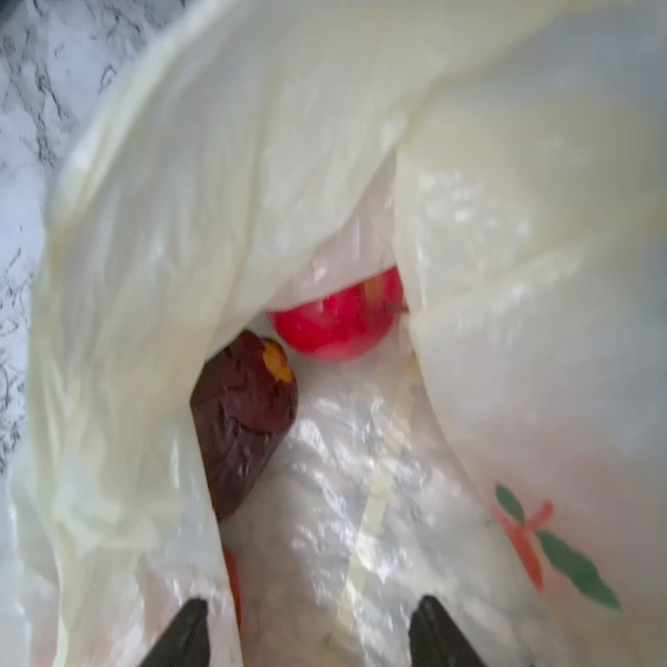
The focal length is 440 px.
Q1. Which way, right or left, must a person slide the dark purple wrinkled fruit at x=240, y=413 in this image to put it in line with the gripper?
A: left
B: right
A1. B

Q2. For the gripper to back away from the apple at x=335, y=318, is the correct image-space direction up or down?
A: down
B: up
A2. A

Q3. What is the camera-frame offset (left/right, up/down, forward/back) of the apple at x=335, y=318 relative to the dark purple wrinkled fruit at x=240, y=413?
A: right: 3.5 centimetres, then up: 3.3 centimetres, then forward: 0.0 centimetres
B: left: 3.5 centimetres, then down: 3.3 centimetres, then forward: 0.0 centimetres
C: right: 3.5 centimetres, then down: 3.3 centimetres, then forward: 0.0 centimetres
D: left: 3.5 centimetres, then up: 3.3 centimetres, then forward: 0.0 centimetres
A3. A

